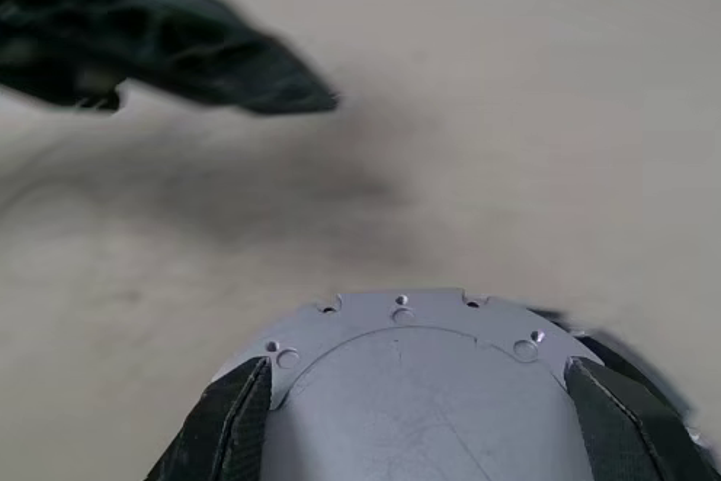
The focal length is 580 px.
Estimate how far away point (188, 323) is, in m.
0.175
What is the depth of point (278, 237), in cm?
19.4
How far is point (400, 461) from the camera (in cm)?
9.1
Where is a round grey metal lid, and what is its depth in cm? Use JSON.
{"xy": [426, 468], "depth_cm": 9.0}
